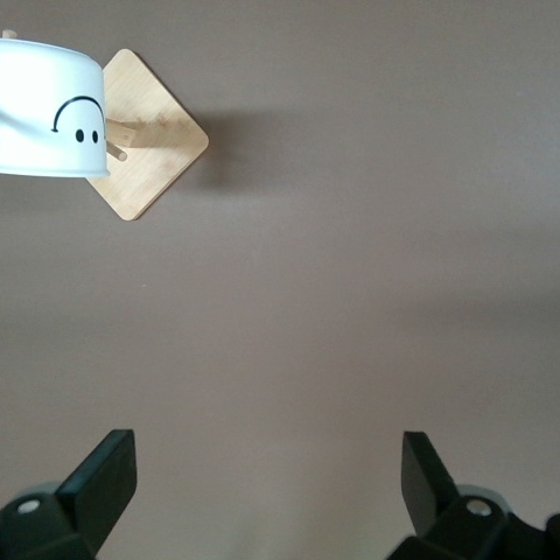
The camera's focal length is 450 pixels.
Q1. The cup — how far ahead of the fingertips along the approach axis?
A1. approx. 15.3 cm

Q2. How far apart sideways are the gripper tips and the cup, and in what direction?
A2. left 16.4 cm

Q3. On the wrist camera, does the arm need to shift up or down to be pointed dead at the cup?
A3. up

